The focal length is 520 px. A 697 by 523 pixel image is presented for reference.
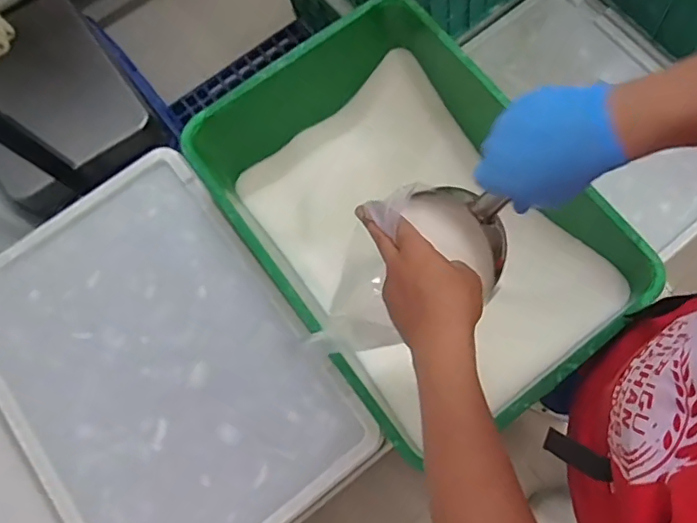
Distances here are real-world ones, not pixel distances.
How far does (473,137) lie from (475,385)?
2.109ft

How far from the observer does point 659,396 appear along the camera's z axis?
1.014 ft

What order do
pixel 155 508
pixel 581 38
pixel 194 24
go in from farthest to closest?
pixel 194 24 → pixel 581 38 → pixel 155 508

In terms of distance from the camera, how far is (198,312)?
0.86 meters

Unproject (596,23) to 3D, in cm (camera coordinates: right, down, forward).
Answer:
(55.5, -53.2, 110.9)

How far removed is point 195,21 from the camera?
2.07 meters

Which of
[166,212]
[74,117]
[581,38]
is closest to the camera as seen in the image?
[166,212]

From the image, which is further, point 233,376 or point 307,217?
point 307,217

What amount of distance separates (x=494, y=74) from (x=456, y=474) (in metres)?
0.96

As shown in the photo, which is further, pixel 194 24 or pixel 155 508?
pixel 194 24

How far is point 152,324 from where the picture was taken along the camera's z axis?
0.88 m

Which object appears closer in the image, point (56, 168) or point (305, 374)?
point (305, 374)

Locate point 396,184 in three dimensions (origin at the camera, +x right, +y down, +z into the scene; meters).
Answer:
(0.095, -0.146, 0.990)

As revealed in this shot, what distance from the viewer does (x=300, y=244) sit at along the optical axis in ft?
3.31

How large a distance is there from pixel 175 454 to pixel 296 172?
0.52 meters

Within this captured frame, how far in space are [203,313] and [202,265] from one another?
0.253 feet

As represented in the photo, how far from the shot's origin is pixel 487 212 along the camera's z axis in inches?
19.27

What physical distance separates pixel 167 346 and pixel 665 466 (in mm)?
746

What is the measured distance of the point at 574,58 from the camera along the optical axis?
3.645ft

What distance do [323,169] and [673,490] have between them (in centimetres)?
84.9

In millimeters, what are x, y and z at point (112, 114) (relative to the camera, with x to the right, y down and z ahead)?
(-697, -442, 1741)

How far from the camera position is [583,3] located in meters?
1.13

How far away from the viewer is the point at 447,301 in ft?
1.41
